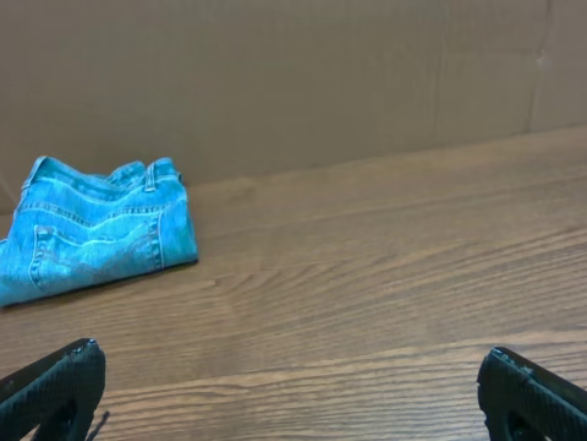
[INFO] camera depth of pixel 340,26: 51 centimetres.
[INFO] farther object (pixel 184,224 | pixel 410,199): Pixel 410,199.
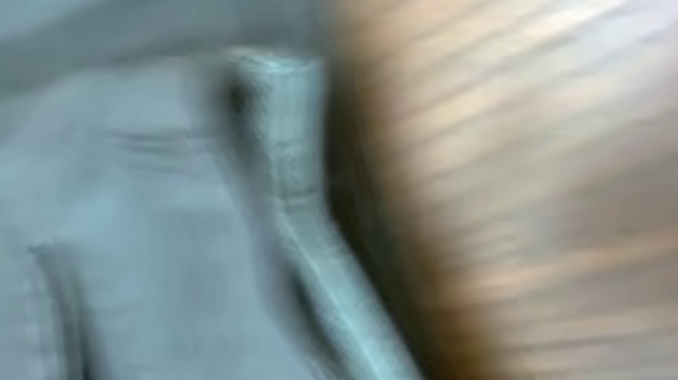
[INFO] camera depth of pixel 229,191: 24 centimetres.
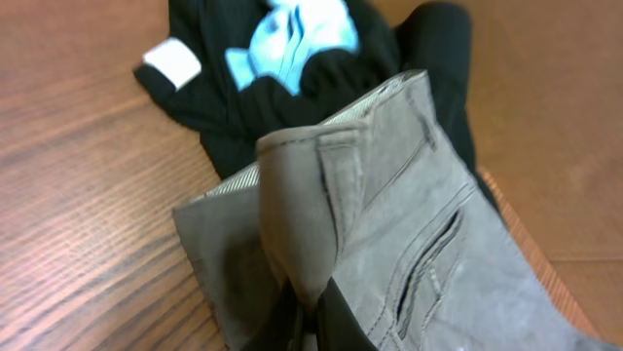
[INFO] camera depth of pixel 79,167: 19 centimetres.
